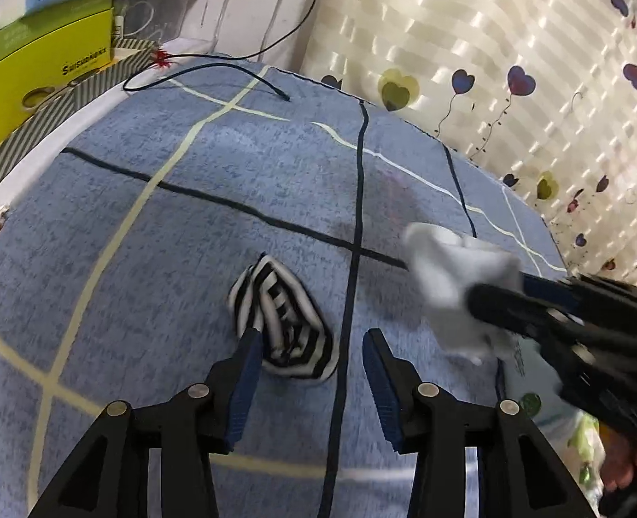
how far point (207, 97) from point (463, 224)
Give it in cm. Answer: Around 33.8 centimeters.
What is the Euclidean distance between point (153, 333) and point (476, 56), in cm? Answer: Around 55.6 centimeters.
How far would I have to move to get from point (375, 52) to point (361, 139) in a straight line, in cm? Answer: Around 20.0 centimeters.
From the viewpoint of this shot, is point (476, 56) under 20 centimeters away? Answer: No.
Who's farther from the camera here, point (131, 332) or point (463, 224)? Answer: Point (463, 224).
Of point (375, 52) and point (153, 333), is the latter farther from the camera? Answer: No.
Let me know the depth of point (361, 139). Give it in cm. Answer: Around 32.3 centimeters.
How far does point (207, 97) lie from the point of view of this shot, in cm? Answer: Around 26.5 centimeters.
